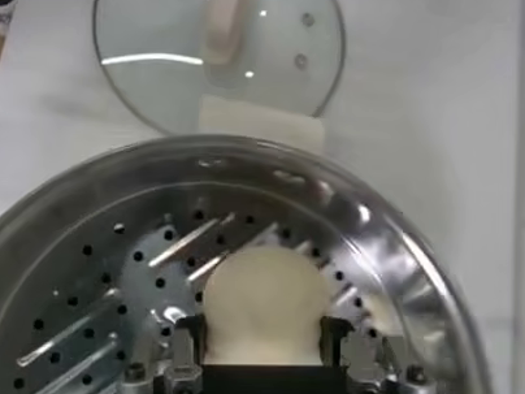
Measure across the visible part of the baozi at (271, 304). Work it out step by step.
Actual size ≈ 6.7 cm
Edges: (203, 304), (329, 304)
Size in pixels = 329 - 203 = 126 px
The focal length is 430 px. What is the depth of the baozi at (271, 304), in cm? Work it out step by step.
Depth = focal length × actual size / size in pixels = 430 × 6.7 / 126 = 22.9 cm
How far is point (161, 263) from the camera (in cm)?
28.8
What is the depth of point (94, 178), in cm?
22.5
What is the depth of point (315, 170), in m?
0.238
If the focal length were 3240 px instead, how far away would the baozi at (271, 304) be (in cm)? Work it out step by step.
Depth = focal length × actual size / size in pixels = 3240 × 6.7 / 126 = 172.3 cm
